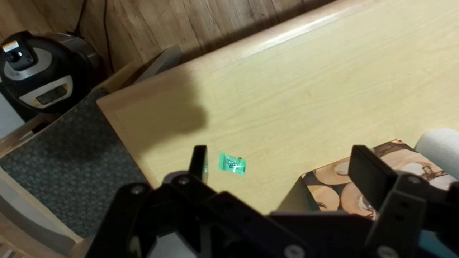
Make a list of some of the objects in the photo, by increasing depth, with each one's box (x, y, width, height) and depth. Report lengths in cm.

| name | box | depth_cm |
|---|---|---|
| white paper roll | [415, 128, 44, 51] | 49.8 |
| green candy packet | [219, 153, 27, 22] | 50.2 |
| black rice cooker | [0, 31, 105, 82] | 88.2 |
| wooden chair | [0, 47, 181, 210] | 94.3 |

